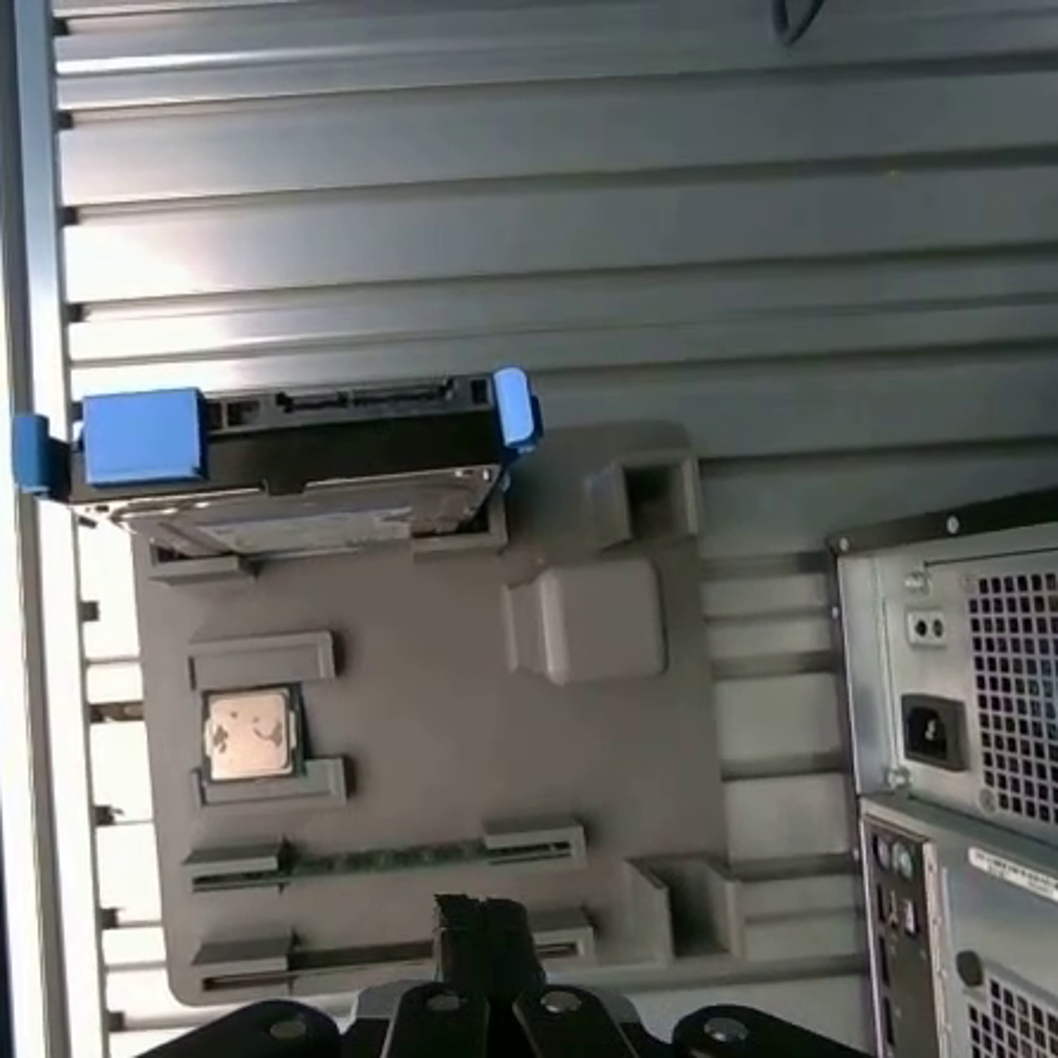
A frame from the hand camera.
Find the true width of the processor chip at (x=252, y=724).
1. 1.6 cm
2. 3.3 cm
2.
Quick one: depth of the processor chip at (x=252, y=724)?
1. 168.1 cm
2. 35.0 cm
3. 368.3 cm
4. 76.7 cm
2.
